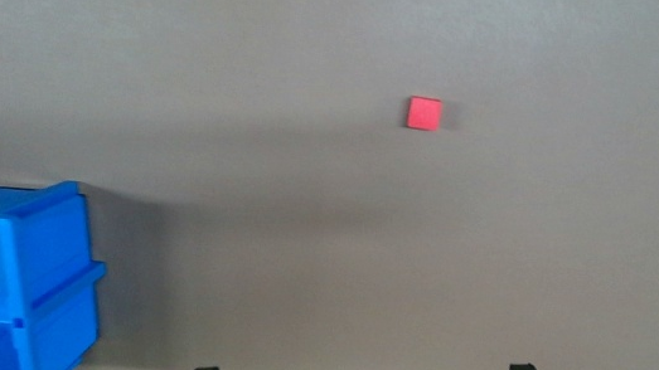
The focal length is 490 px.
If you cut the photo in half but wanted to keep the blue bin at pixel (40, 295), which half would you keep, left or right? left
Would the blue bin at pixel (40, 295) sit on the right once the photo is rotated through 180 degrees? yes
